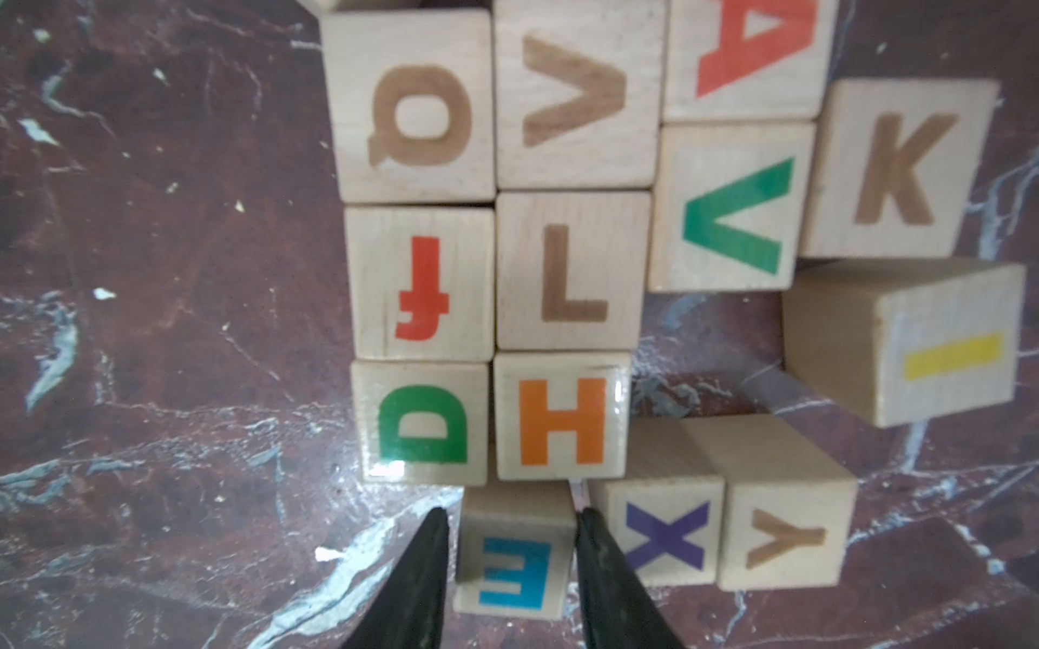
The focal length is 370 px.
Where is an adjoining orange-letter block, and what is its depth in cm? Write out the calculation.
Pixel: (539, 420)
Edges: (520, 423), (604, 421)
Apparent span = √((604 − 520)² + (423 − 421)²) = 84 px
Physical span ≈ 1.9 cm
Depth = focal length × physical span / apparent span = 370 × 1.9 / 84 = 8.4 cm
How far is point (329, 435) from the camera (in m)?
0.116
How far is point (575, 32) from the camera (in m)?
0.064
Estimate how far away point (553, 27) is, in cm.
6.3
